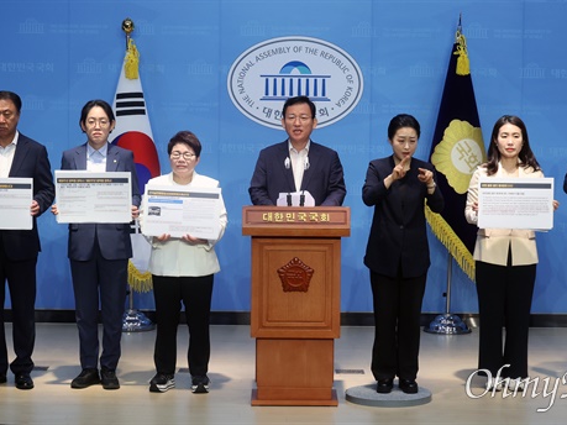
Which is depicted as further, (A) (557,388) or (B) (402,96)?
(B) (402,96)

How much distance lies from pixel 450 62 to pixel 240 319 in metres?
2.70

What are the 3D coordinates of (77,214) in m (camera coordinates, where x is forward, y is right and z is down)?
(5.63, -1.18, 0.01)

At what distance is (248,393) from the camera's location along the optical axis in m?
5.74

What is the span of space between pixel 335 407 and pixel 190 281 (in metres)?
1.08

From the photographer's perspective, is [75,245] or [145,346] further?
[145,346]

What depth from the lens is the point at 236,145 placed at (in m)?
7.97

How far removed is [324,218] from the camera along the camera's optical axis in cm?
527

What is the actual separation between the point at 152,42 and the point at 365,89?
1.77m

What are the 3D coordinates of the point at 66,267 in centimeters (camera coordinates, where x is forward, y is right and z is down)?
(809, -179, 45)

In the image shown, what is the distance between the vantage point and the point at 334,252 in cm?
529

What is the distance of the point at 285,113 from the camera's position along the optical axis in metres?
5.78

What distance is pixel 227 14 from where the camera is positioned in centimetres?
793

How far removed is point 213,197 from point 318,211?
24.2 inches

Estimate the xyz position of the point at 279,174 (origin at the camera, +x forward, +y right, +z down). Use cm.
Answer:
(581, -2, -22)

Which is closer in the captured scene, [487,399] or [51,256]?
[487,399]

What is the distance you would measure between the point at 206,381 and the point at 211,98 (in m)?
2.94

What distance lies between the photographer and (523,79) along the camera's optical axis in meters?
7.95

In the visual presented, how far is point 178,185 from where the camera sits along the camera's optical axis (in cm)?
548

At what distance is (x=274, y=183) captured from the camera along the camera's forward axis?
19.1 feet

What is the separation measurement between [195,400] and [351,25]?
366cm
